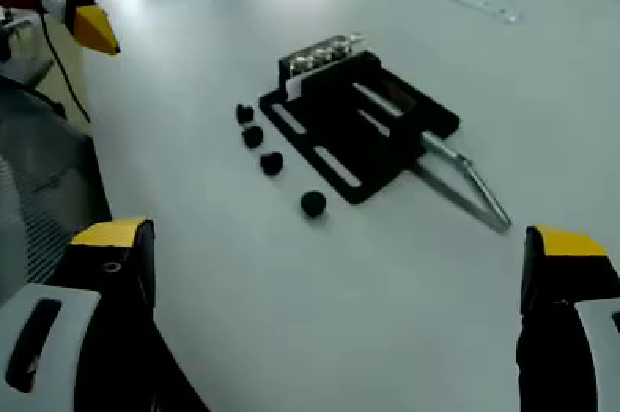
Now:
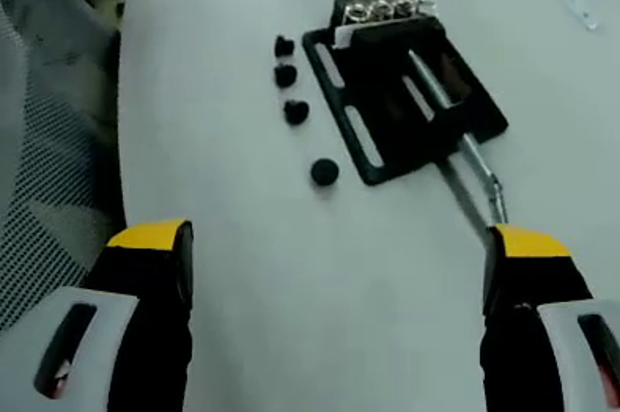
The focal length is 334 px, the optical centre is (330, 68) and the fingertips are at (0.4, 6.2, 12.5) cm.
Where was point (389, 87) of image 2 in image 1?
[346, 120]
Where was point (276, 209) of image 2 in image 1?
[278, 248]
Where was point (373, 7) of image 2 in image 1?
[313, 56]
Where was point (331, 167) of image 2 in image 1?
[318, 198]
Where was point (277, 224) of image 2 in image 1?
[283, 259]
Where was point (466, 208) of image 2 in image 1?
[448, 195]
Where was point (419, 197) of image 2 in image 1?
[402, 200]
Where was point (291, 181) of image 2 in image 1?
[284, 220]
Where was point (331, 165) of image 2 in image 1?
[317, 196]
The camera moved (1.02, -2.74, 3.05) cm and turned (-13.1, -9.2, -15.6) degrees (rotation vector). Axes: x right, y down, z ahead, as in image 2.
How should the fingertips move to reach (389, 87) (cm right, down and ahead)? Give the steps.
In image 1: (346, 120)
Lens distortion: small
Corrected for the turn = (346, 120) rotated by (13.1, 9.2, 15.6) degrees = (395, 54)
Disparity in y = 54 - 87 = -33 px
Pixels from centre = 54 - 68 = -14 px
Depth = (focal length * move down - pixels from centre * move ahead) / disparity = (334 * (-2.74) - (-14) * 3.05) / (-33) = (-915.16 - (-42.7)) / (-33) = -872.46 / (-33) = 26.4 cm
Right of the camera = (x - centre x) * depth / focal length = (389 - 330) * 26.4 / 334 = 4.7 cm
Down from the camera = (y - centre y) * depth / focal length = (87 - 68) * 26.4 / 334 = 1.5 cm
From the fingertips = (right, down, depth) - fingertips = (4.7, 1.5, 26.4) - (0.4, 6.2, 12.5) = (4.3, -4.7, 13.9) cm
Would closing now pinch that exact spot? no
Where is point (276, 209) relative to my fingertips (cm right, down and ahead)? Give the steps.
In image 1: (278, 248)
Lens distortion: too large to triangulate
Depth by eye: about 20.4 cm
Right of the camera: about -3.5 cm
Down from the camera: about 9.3 cm
From the fingertips = (right, down, depth) - fingertips = (-3.5, 9.3, 20.4) - (0.4, 6.2, 12.5) = (-3.9, 3.1, 7.9) cm
Would closing now pinch that exact spot? no
